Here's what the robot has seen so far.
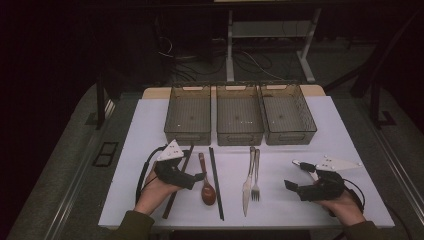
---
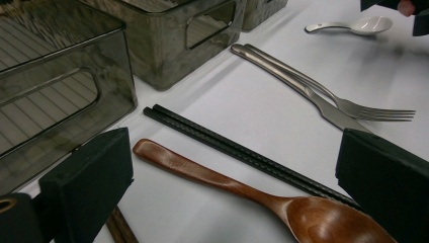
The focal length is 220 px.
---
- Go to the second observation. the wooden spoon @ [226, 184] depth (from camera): 153 mm
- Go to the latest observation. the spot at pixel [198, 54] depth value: 234 mm
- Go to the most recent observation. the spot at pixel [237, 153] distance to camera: 179 mm
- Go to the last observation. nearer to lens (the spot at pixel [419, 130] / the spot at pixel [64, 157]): The spot at pixel [64, 157]
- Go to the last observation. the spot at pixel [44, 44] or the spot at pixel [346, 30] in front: The spot at pixel [44, 44]
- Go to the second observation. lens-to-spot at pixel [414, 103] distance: 249 mm
